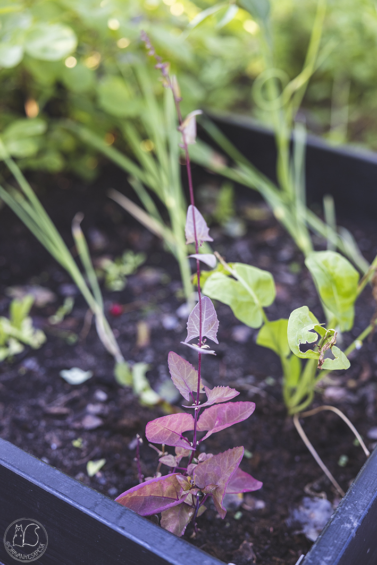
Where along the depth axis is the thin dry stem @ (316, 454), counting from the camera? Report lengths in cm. 51.5 cm
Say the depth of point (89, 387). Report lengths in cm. 59.3 cm
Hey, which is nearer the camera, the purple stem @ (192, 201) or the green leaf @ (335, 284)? The purple stem
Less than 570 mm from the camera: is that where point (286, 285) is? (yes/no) No
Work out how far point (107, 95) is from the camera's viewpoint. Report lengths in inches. 28.6 in
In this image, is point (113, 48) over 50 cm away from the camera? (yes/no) Yes
